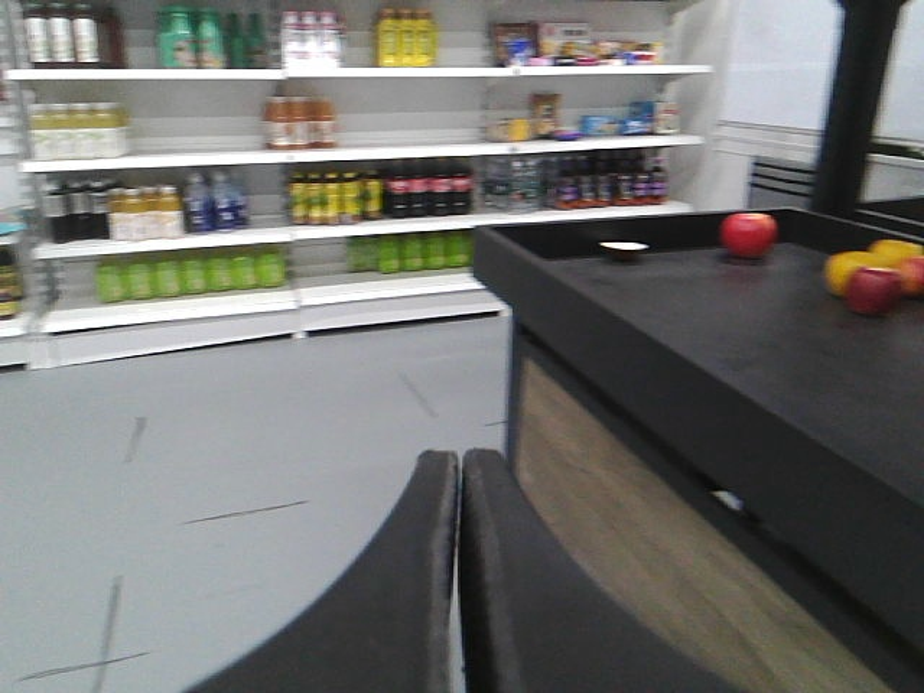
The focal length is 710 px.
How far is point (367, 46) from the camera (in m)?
2.962
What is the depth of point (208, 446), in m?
2.058
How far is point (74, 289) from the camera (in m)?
2.929
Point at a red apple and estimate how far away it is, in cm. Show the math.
Pixel: (874, 288)
Opposite edges: (873, 267), (873, 314)
Span in the image = 314 - 267 = 47 px
Real span ~ 6.8 cm
Distance from the camera = focal length * real span / span in the image = 710 * 6.8 / 47 = 102.7 cm
